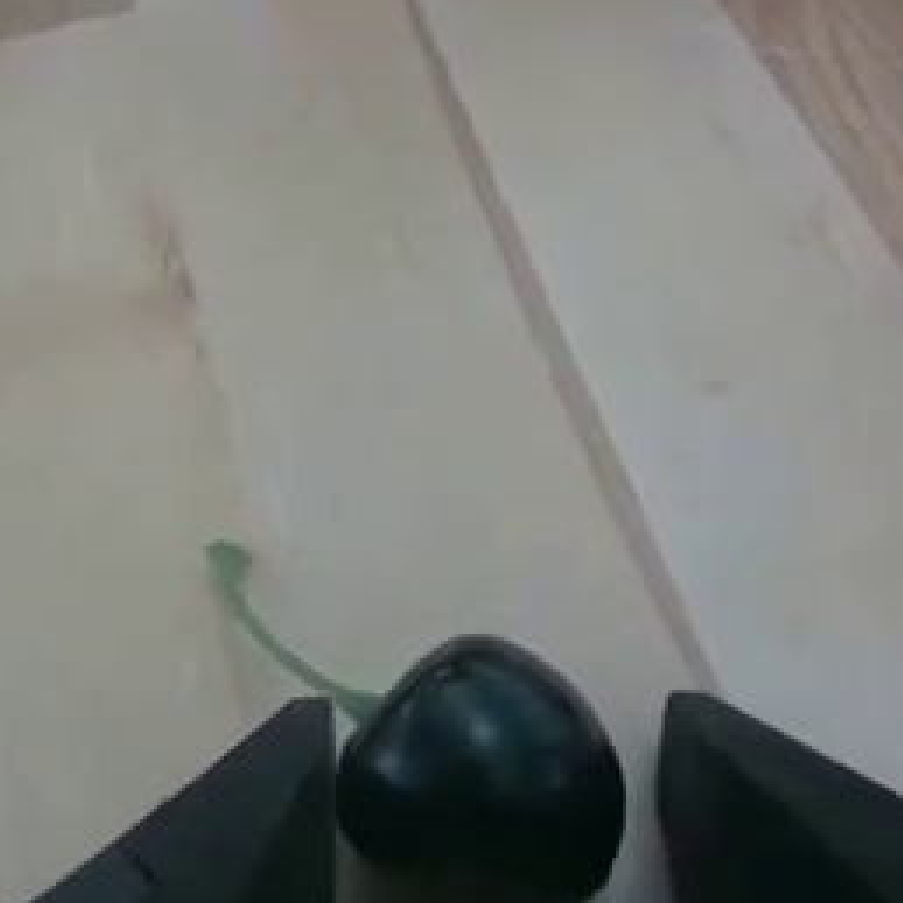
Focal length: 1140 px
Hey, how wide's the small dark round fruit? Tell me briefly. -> The true width of the small dark round fruit is 2.3 centimeters.
